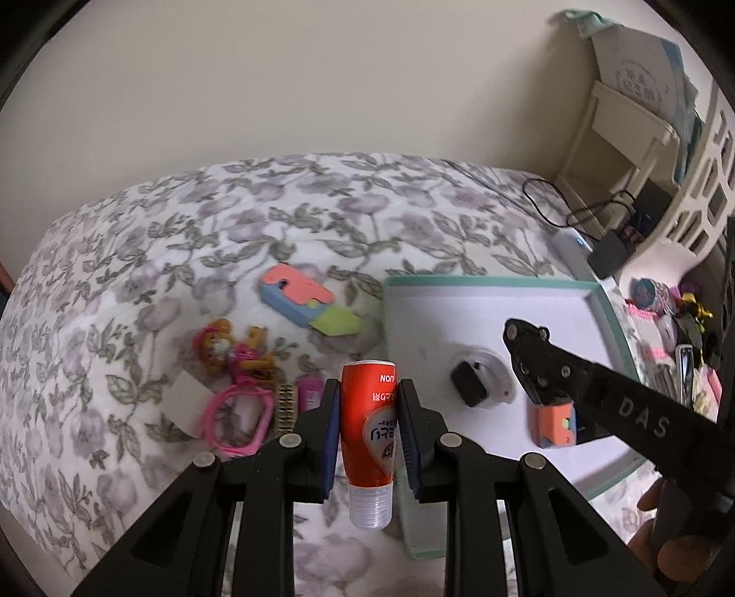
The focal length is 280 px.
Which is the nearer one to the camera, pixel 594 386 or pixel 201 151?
pixel 594 386

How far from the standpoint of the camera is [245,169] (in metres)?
0.41

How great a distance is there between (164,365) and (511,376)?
0.32 metres

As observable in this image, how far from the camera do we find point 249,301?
26.8 cm

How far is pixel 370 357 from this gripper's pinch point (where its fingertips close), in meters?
0.11

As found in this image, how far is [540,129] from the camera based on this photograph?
415 millimetres

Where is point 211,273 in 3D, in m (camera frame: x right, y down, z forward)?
(-0.177, -0.049, 0.284)

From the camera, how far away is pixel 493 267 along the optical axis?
313mm

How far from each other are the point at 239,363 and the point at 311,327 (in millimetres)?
78

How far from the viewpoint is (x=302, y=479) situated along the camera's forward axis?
0.07m

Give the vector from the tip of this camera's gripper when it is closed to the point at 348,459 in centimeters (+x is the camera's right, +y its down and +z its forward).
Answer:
(-0.7, 2.3, -2.8)

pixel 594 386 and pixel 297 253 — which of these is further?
pixel 297 253

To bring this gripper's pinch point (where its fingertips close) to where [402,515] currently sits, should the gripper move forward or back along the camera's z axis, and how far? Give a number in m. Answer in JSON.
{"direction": "forward", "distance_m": 0.032}

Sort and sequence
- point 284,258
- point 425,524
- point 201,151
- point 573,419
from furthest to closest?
1. point 201,151
2. point 284,258
3. point 573,419
4. point 425,524

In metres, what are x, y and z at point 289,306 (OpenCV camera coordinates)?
(-0.069, -0.008, 0.247)

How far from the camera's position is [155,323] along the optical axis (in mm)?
246

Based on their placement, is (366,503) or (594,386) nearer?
(594,386)

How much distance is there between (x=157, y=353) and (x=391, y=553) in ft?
0.92

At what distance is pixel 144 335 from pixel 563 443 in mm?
424

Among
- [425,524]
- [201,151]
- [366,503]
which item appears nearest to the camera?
[366,503]

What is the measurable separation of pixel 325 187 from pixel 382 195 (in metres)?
0.08

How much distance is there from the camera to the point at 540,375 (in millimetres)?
135

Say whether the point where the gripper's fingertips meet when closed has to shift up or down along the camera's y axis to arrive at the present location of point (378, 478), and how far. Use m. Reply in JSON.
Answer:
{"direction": "down", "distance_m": 0.030}

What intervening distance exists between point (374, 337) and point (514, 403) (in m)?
0.14

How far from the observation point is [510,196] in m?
0.41

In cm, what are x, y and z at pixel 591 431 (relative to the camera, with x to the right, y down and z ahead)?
(20.5, 10.5, 18.0)

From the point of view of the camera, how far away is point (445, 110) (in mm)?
404
